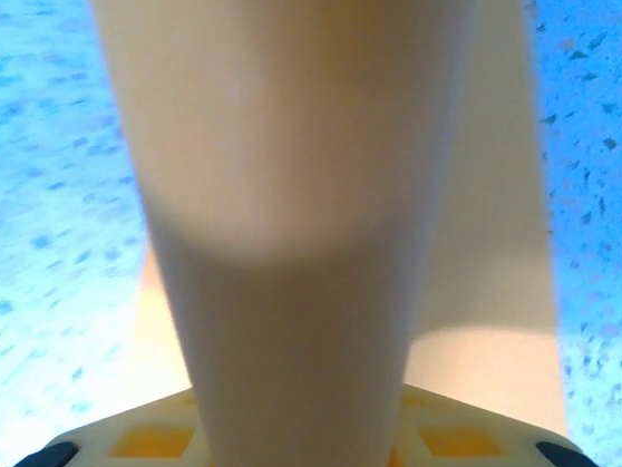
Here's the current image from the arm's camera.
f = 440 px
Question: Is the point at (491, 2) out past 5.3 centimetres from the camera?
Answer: Yes.

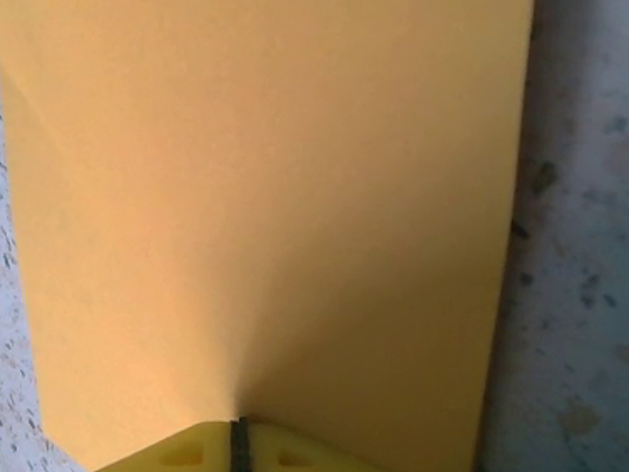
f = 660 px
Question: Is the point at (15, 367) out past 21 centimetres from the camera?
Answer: No.

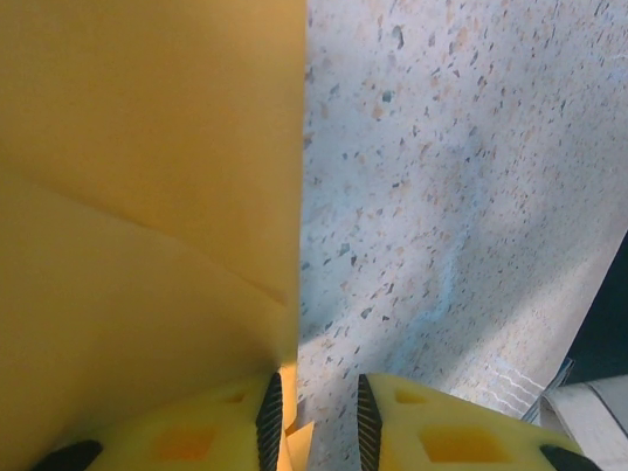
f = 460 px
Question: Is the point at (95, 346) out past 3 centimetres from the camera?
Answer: Yes.

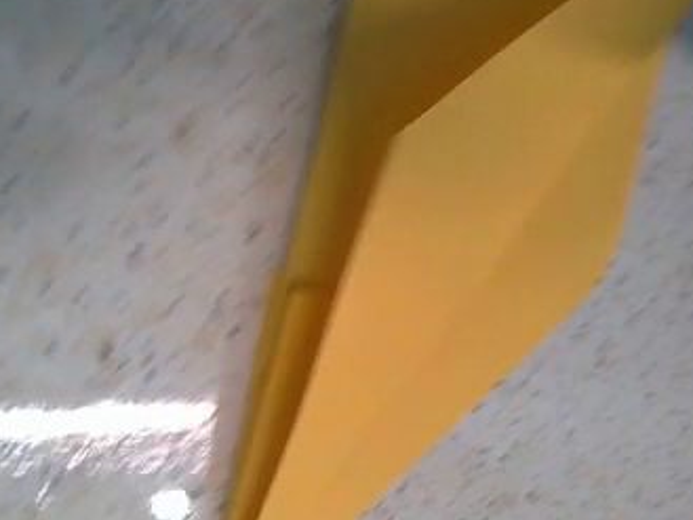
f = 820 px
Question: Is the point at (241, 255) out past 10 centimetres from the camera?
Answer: Yes.

